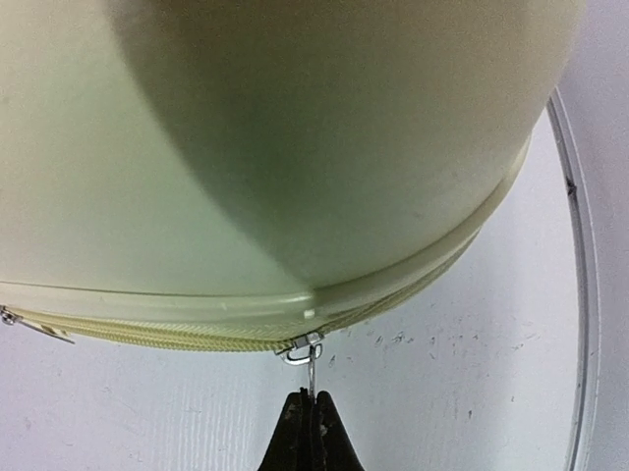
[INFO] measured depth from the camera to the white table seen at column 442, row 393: 0.180 metres
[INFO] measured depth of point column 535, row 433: 0.160 metres
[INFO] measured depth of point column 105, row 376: 0.213 metres
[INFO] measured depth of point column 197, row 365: 0.208 metres
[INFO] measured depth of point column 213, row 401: 0.198 metres
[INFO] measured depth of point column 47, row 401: 0.211 metres
